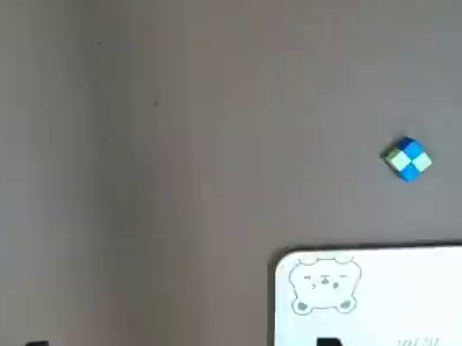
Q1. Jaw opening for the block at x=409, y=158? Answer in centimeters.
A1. My estimate is 5.0 centimeters.

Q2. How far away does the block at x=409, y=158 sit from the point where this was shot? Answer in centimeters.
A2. The camera is 56.8 centimeters from the block at x=409, y=158.

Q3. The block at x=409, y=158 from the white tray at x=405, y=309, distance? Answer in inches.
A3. It's about 8.8 inches.

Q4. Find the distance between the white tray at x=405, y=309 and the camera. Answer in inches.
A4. The depth is 25.2 inches.

